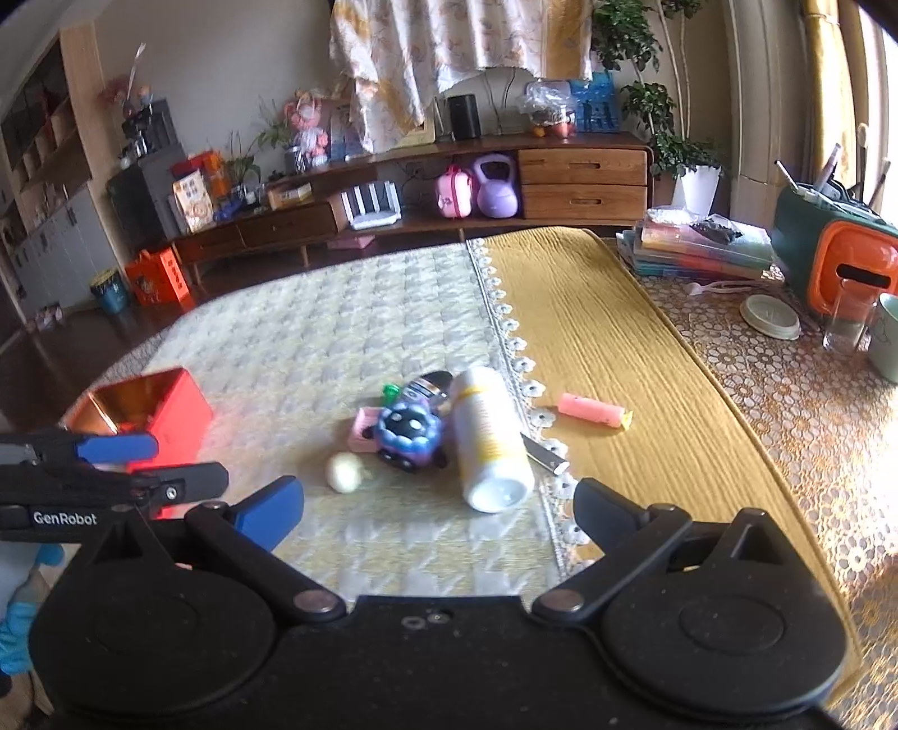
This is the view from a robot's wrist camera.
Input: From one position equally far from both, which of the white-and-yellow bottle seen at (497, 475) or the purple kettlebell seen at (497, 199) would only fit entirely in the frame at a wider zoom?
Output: the purple kettlebell
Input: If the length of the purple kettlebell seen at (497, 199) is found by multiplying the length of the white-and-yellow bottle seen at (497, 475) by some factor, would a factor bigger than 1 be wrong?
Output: no
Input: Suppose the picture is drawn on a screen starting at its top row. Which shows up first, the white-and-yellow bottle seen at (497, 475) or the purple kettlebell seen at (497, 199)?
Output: the purple kettlebell
